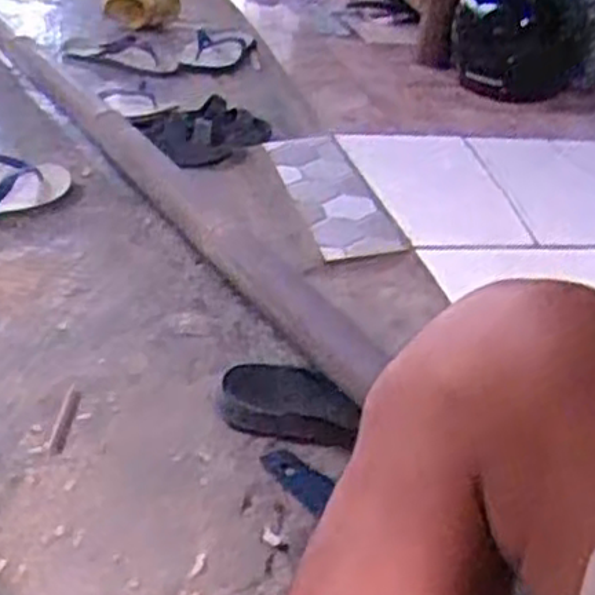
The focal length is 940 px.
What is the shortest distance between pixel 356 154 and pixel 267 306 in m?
0.450

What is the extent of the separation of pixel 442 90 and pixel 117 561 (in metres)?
1.228

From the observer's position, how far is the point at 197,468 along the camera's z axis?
0.935 meters

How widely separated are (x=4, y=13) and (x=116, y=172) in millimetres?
782

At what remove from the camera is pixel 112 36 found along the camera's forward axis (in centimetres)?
189.4

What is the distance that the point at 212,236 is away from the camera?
1.202 metres

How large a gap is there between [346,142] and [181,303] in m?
0.498

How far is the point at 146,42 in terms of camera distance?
193.5 cm

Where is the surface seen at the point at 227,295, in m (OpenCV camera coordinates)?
(-0.090, -0.003, 1.202)

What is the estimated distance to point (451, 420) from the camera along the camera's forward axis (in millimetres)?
447

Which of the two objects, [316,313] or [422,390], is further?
[316,313]

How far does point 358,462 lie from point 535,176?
116.2cm

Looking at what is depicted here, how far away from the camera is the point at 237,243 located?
1.234 metres

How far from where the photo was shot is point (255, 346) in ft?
3.604

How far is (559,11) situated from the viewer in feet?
6.050

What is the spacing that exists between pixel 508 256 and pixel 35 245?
654 mm

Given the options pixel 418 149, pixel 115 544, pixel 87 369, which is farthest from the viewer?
pixel 418 149

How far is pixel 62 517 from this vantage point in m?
0.856

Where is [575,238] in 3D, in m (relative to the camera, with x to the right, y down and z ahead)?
(0.395, -0.084, 1.370)

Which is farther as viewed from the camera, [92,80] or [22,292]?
[92,80]

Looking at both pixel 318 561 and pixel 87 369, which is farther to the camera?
pixel 87 369

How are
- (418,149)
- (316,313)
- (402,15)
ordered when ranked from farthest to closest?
(402,15) > (418,149) > (316,313)

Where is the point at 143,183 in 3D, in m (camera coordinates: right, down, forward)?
(-0.225, -0.167, 1.359)
